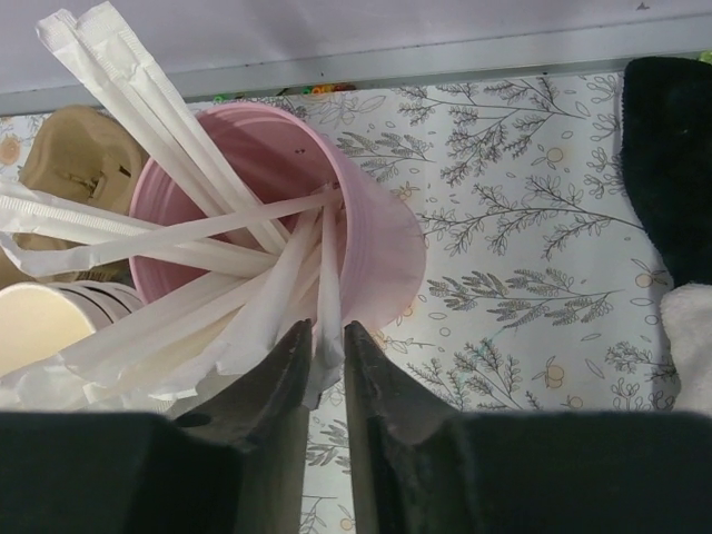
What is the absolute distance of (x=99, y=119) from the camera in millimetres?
318

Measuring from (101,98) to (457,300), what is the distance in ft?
0.756

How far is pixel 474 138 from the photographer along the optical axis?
0.317 m

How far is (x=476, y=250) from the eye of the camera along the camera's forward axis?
31.3 centimetres

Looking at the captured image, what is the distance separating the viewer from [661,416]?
3.5 centimetres

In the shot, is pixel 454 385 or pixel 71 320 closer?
pixel 71 320

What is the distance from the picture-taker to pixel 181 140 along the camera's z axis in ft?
0.606

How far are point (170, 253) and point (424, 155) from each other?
18.9 cm

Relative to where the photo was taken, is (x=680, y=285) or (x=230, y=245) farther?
(x=680, y=285)

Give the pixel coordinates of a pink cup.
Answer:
[387, 256]

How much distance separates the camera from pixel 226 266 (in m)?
0.220

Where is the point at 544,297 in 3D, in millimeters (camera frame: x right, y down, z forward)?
(115, 19, 300)

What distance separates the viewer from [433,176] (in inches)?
12.73

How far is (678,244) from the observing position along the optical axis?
0.246m

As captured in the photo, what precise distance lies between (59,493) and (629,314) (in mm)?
312

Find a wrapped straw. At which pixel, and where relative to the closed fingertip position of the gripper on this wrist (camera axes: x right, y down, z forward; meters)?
(329, 278), offset (0.000, -0.016, 0.017)

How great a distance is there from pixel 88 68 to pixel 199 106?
23.9cm

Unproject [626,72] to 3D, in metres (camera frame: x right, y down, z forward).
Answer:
(0.154, -0.111, 0.282)
